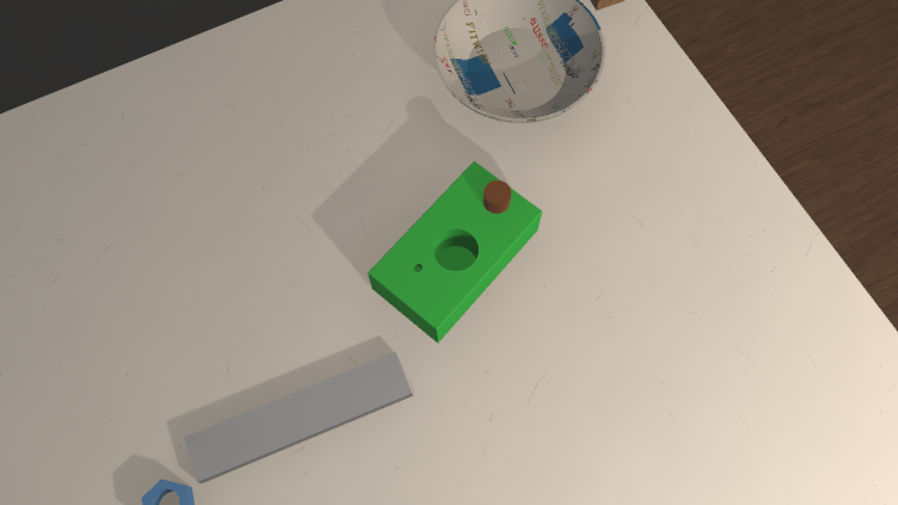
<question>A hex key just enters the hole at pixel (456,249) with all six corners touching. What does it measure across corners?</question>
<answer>approximately 29mm</answer>
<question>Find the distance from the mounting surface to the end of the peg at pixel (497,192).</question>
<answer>approximately 13mm</answer>
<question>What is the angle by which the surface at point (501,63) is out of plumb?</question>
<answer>approximately 90 degrees</answer>
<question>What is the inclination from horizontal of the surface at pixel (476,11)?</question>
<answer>approximately 46 degrees</answer>
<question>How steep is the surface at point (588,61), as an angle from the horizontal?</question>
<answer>approximately 47 degrees</answer>
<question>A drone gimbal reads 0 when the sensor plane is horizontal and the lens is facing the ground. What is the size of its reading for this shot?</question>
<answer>approximately 22 degrees</answer>
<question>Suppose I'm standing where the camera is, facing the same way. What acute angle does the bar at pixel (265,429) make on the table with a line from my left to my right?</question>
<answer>approximately 23 degrees</answer>
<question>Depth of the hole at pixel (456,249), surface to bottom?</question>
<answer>approximately 29mm</answer>
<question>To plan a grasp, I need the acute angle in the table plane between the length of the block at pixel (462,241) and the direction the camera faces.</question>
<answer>approximately 41 degrees</answer>
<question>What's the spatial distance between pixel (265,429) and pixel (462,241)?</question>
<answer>approximately 173mm</answer>
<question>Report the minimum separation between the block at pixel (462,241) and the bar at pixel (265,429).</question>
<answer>approximately 23mm</answer>
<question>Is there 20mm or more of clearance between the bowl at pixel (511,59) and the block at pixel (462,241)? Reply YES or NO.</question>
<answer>YES</answer>
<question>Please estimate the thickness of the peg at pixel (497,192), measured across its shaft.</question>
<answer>approximately 18mm</answer>
